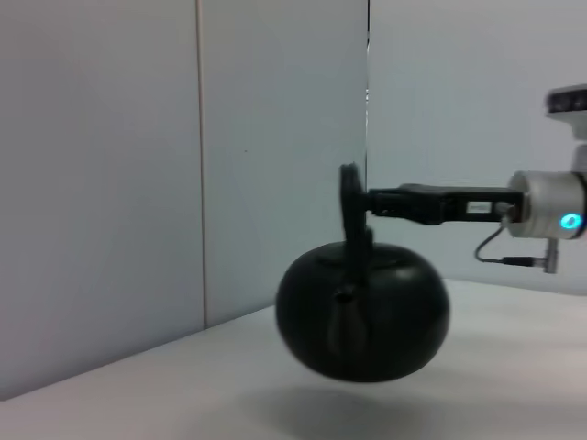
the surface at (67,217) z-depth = 51.2 centimetres
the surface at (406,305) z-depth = 37.3 centimetres
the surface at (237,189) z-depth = 68.9 centimetres
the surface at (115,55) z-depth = 53.7 centimetres
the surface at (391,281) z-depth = 37.8 centimetres
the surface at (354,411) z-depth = 44.5 centimetres
